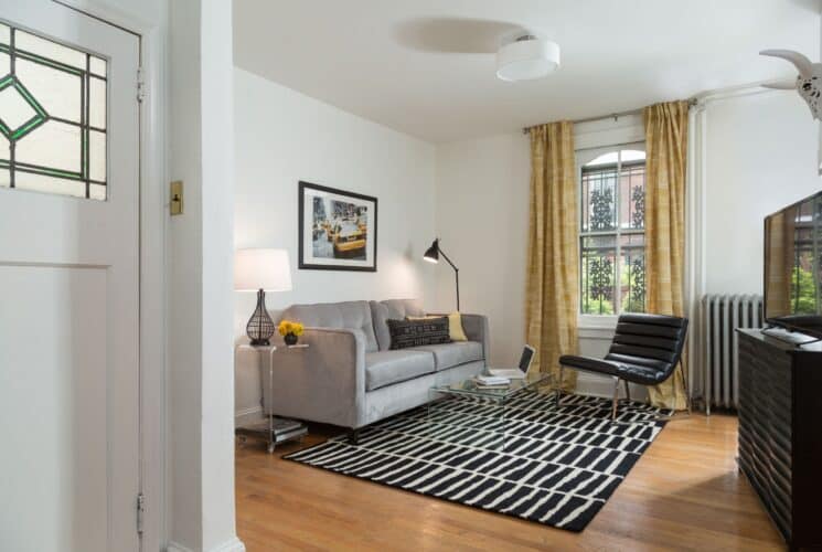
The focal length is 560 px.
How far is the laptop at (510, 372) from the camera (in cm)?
398.0
